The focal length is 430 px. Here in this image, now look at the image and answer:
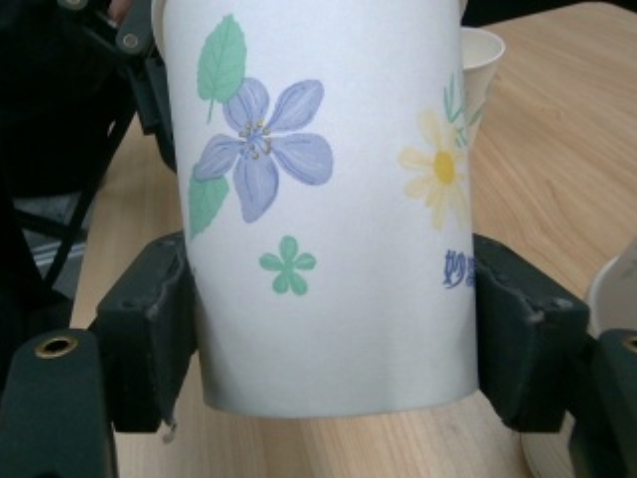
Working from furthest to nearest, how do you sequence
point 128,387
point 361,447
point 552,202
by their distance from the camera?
point 552,202
point 361,447
point 128,387

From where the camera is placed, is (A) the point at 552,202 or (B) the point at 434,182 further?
(A) the point at 552,202

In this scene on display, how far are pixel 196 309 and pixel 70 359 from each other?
0.079 feet

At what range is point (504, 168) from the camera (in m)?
0.34

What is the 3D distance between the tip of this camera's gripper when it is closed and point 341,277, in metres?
0.04

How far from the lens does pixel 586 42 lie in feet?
1.55

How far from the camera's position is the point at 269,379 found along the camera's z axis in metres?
0.07

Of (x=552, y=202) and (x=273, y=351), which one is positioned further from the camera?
(x=552, y=202)

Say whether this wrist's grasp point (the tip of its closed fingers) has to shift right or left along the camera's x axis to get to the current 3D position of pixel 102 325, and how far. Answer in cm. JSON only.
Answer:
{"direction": "left", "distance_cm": 3.3}

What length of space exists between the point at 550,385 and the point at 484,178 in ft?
0.94

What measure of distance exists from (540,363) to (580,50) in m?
0.50

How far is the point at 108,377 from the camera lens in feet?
0.21

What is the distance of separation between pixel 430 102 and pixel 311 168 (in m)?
0.02

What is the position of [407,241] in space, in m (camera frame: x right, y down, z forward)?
(0.014, 0.000, 0.070)

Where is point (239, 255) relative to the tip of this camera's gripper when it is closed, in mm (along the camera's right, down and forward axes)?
(-13, -4, -43)

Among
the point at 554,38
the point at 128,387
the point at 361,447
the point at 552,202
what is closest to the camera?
the point at 128,387

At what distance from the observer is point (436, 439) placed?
207 millimetres

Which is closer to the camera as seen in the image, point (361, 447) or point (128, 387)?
point (128, 387)

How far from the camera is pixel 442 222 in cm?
7.3

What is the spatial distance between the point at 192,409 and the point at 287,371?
18.5cm

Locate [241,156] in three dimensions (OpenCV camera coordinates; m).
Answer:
(-0.012, -0.013, 0.068)

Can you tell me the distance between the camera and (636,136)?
0.35 metres

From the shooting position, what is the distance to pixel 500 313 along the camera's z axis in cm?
7.6

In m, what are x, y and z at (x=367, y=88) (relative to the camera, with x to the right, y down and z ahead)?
(0.007, -0.023, 0.067)

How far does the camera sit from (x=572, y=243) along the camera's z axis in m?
0.28

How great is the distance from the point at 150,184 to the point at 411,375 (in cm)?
35.8

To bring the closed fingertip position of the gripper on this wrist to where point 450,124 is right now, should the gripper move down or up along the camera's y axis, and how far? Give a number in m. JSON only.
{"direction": "up", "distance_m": 0.026}
